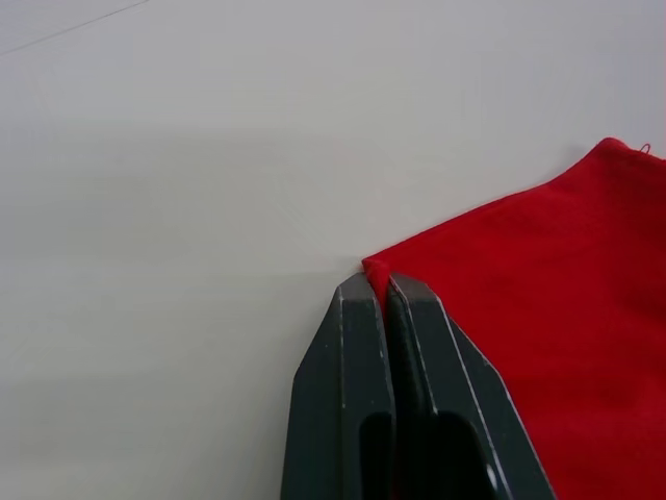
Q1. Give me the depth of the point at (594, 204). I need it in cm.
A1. Its depth is about 11.3cm.

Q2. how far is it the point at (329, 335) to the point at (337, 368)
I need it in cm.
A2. 0.7cm or so.

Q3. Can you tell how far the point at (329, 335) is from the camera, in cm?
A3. 6.7cm from the camera.

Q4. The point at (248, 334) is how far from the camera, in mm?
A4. Around 95mm.

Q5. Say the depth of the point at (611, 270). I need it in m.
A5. The point at (611, 270) sits about 0.107m away.

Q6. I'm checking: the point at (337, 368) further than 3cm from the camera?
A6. Yes

